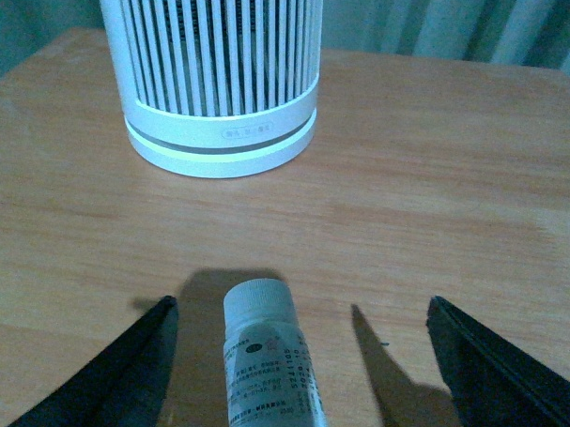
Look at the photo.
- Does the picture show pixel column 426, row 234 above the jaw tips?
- Yes.
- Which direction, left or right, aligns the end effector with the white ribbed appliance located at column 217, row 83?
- Left.
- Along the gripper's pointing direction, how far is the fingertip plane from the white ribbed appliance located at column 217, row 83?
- 0.126 m.
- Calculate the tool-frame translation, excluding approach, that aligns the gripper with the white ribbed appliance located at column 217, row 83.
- Left: 0.035 m and up: 0.038 m.
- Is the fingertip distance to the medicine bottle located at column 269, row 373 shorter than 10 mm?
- No.
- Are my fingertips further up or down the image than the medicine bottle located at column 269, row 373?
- Up.
